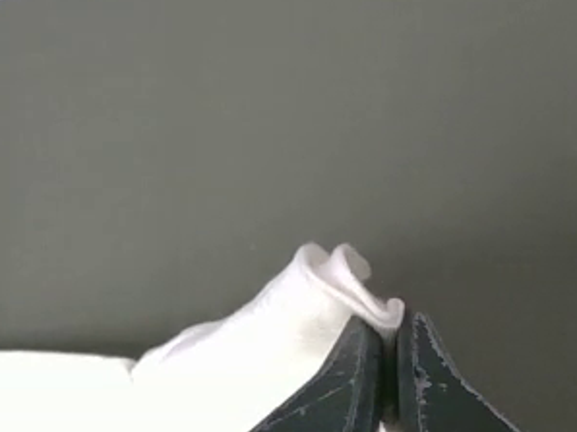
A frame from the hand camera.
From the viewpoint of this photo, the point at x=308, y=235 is 0.34 m away.
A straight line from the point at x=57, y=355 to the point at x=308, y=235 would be 0.14 m long.
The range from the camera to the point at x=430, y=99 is 0.33 m.
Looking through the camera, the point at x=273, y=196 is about 0.36 m away.
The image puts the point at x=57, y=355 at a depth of 0.39 m.
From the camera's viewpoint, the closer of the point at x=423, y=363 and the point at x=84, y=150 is the point at x=423, y=363.
